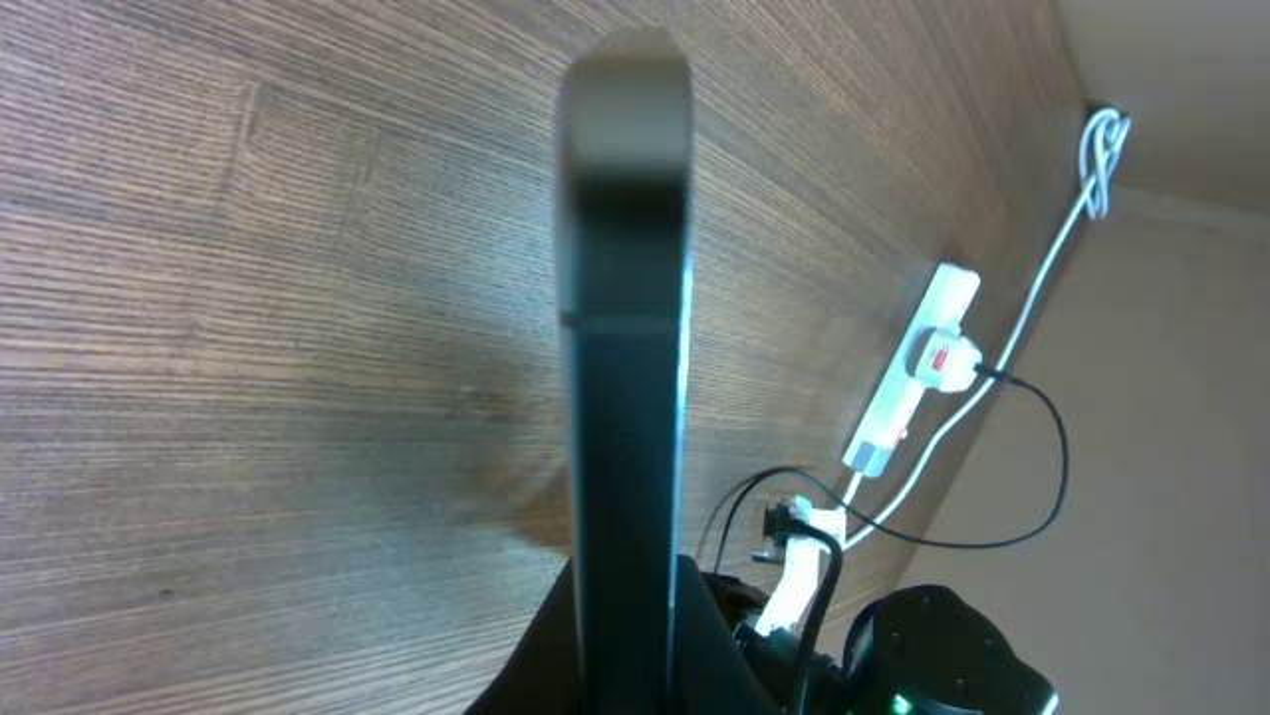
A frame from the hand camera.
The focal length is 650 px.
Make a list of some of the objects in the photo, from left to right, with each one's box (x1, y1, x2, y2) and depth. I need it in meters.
white power strip: [843, 262, 980, 477], 0.567 m
white cable: [845, 107, 1131, 548], 0.677 m
white power adapter: [907, 328, 982, 393], 0.543 m

